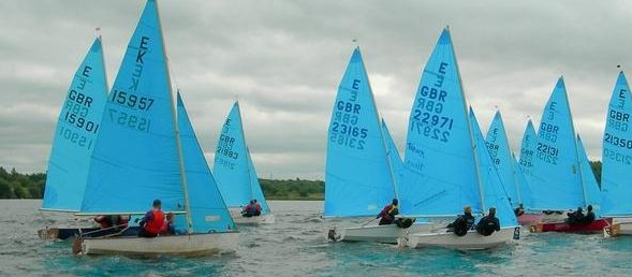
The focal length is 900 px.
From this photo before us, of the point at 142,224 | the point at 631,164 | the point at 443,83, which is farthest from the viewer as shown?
the point at 631,164

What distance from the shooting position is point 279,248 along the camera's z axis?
93.8ft

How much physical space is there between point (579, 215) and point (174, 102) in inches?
738

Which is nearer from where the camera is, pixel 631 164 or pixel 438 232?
pixel 438 232

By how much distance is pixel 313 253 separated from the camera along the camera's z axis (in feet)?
86.3

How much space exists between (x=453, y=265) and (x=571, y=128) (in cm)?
1974

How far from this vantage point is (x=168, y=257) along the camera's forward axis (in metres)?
22.0

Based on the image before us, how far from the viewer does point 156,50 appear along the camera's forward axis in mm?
23245

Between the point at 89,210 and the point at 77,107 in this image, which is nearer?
the point at 89,210

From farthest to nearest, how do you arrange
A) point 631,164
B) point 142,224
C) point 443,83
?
point 631,164
point 443,83
point 142,224

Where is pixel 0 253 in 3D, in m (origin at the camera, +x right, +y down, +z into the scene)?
(-8.85, 3.24, 25.86)

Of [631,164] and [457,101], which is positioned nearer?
[457,101]

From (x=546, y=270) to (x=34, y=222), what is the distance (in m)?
31.9

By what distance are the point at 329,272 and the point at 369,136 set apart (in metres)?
10.1

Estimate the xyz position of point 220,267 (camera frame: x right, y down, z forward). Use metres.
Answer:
(-2.24, 3.04, 21.40)

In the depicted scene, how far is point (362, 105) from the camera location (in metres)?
31.1

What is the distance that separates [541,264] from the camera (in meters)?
23.7

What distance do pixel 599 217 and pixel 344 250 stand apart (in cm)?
1504

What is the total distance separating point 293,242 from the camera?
104 ft

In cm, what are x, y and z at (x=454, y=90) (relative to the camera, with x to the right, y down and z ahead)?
(412, -142, 2671)

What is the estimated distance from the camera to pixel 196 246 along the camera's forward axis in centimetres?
2220

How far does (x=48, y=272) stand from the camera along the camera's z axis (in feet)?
67.8

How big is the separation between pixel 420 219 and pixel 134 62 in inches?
581
